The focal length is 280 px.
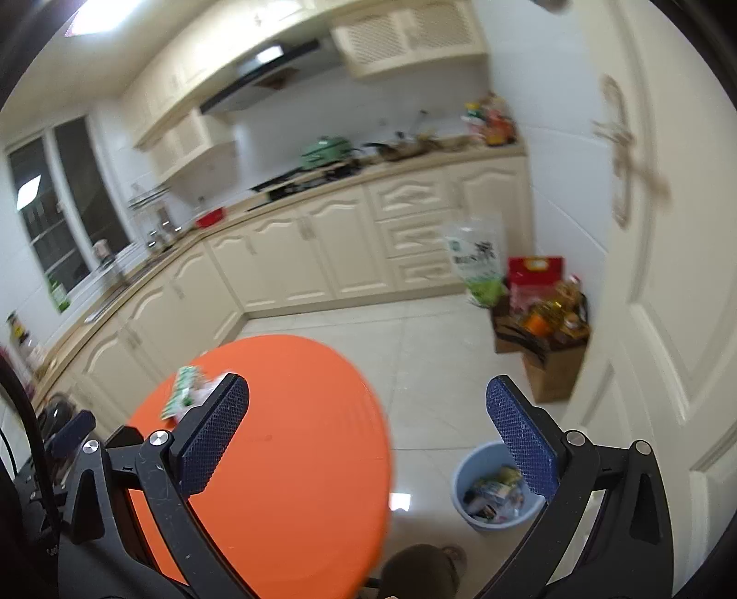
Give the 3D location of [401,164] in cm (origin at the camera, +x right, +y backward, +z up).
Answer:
(18.3, -130.8, 67.2)

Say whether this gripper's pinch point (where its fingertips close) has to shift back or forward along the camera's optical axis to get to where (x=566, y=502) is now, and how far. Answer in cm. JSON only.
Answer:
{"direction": "back", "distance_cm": 8.7}

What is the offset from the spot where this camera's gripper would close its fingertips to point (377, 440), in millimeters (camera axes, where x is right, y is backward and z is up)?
(13, -176, -130)

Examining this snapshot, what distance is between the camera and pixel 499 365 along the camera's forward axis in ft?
3.861

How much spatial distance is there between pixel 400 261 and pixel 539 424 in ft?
5.153

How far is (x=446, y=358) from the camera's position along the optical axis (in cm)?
132.3

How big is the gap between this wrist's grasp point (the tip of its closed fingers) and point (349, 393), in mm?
269

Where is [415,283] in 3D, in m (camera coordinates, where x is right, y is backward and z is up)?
(0.301, -1.683, 0.092)

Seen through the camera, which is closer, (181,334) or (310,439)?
(310,439)

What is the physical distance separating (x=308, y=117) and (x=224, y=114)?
29.44 inches

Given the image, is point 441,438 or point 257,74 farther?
point 257,74

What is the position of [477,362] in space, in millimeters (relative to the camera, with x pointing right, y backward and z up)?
(526, -1234, -296)

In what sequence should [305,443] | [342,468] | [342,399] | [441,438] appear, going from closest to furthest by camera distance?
[342,468]
[305,443]
[342,399]
[441,438]

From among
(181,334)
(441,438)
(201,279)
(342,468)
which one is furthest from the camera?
(201,279)

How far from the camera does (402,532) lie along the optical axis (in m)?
0.708

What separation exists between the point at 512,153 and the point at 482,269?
626mm

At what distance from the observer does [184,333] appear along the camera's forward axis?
1.598 metres

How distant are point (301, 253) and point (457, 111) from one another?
4.574ft

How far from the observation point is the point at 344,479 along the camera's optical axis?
27.1cm

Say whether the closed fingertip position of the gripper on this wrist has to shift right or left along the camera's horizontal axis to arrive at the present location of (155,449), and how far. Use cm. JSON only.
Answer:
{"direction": "left", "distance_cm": 6.2}

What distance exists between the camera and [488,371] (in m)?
1.173

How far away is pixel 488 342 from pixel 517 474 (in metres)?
0.731

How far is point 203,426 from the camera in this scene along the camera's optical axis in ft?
0.244

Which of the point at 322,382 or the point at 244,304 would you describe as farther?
the point at 244,304

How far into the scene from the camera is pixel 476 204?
1323mm

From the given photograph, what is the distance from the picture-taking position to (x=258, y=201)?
1.857m

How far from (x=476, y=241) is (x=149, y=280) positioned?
6.200 feet
